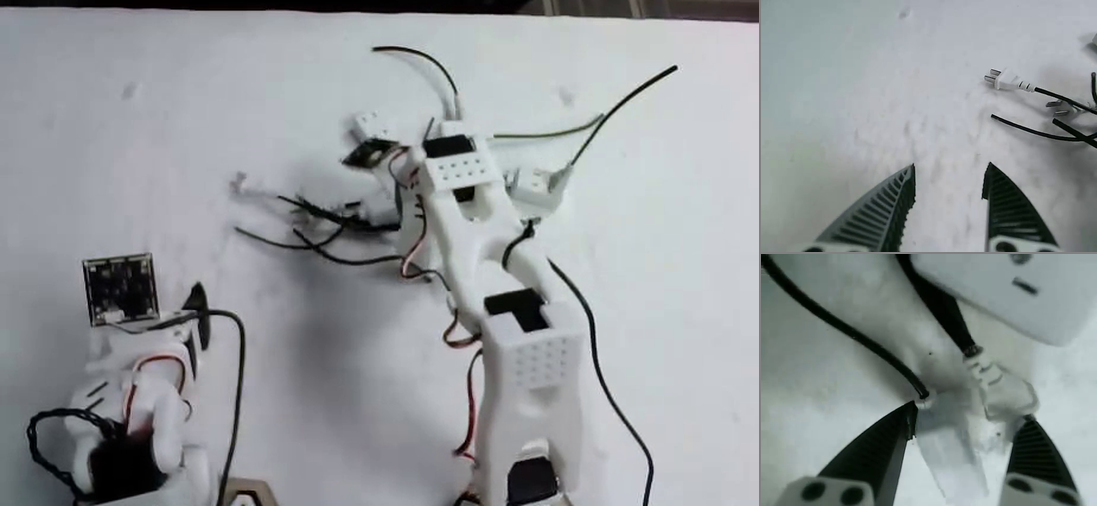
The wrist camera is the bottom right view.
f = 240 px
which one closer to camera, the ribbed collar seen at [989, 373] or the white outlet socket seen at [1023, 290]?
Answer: the white outlet socket
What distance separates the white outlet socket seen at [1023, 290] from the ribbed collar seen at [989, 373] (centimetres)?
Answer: 3.9 centimetres
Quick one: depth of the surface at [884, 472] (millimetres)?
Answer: 85 millimetres
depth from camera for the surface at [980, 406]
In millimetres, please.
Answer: 116 millimetres
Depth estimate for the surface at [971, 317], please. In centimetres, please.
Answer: 9.2 centimetres
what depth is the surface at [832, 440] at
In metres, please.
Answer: 0.143 metres
